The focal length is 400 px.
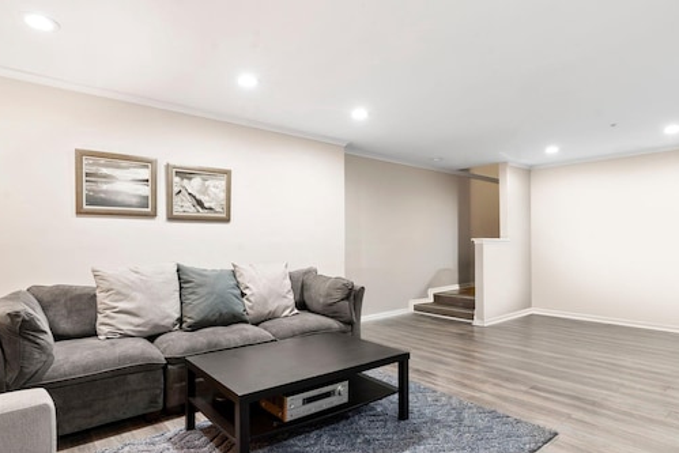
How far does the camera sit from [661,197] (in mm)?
5157

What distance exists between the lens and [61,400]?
84.2 inches

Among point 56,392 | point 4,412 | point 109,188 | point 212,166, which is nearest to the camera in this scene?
point 4,412

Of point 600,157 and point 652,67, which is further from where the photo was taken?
point 600,157

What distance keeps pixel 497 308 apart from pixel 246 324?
3.87 meters

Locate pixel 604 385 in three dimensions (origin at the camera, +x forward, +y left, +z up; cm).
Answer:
(312, -211, -127)

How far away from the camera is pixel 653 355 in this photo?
3.96m

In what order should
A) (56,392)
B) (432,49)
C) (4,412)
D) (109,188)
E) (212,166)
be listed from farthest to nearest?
(212,166), (109,188), (432,49), (56,392), (4,412)

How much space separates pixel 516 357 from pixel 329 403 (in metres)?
2.48

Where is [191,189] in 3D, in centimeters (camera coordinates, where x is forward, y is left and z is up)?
(364, 135, 33)

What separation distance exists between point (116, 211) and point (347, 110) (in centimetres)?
217

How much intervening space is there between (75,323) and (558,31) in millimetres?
3605

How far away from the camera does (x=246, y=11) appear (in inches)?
84.3

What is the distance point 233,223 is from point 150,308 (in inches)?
49.6

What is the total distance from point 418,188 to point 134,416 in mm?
4999

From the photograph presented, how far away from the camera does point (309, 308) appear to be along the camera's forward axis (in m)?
3.84

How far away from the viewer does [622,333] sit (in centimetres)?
489

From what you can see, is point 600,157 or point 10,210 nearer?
point 10,210

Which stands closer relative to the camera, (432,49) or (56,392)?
(56,392)

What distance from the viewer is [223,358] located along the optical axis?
2.35 m

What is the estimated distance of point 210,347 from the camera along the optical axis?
270 centimetres

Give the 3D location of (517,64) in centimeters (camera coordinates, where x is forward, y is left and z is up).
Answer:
(278, -121, 109)

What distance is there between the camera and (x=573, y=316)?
19.3ft
